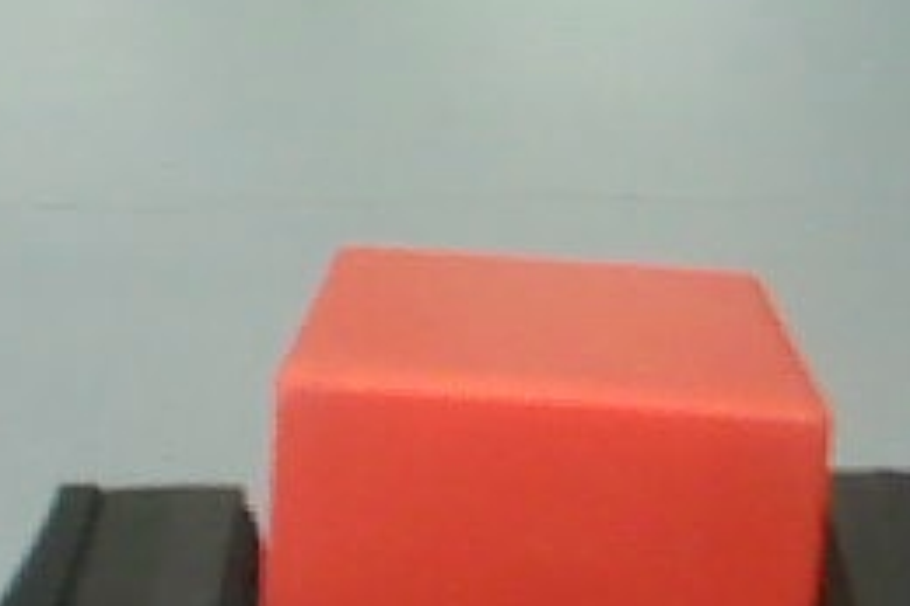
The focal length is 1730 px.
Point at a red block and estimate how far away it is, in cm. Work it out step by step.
Position in the image: (544, 572)
Edges: (268, 566), (813, 604)
Size in the image = sqrt((813 - 268)^2 + (604 - 566)^2) = 546 px
Actual size: about 3.6 cm
Depth = focal length * actual size / size in the image = 1730 * 3.6 / 546 = 11.4 cm
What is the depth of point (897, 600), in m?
0.11
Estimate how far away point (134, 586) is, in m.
0.11
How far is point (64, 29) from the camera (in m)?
1.84
